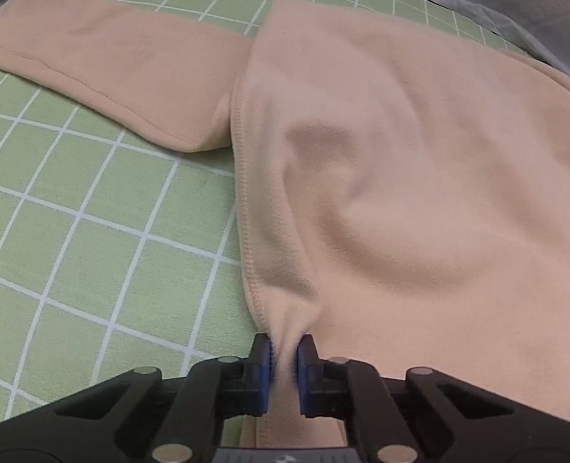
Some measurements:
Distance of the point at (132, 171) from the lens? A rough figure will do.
19 cm.
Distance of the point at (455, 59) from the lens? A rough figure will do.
23 cm.
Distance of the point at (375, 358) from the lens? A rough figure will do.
16 cm.
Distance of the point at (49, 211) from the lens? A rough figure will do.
17 cm.
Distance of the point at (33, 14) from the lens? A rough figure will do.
23 cm.
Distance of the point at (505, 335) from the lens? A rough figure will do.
17 cm.
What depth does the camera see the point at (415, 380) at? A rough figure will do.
9 cm.
